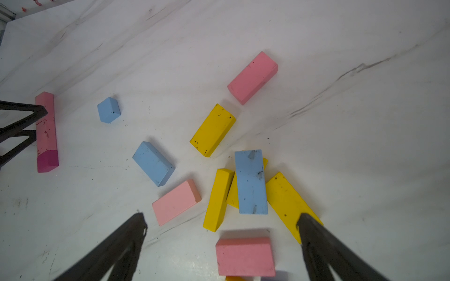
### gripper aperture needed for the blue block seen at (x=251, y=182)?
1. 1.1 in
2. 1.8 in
1

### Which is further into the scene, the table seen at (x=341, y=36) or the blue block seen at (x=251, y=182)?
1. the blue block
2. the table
2

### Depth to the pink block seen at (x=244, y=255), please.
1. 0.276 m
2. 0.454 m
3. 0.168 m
3

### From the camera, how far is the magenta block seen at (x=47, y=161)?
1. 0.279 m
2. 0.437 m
1

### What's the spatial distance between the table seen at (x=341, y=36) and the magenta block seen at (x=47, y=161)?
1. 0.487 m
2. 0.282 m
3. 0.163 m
1

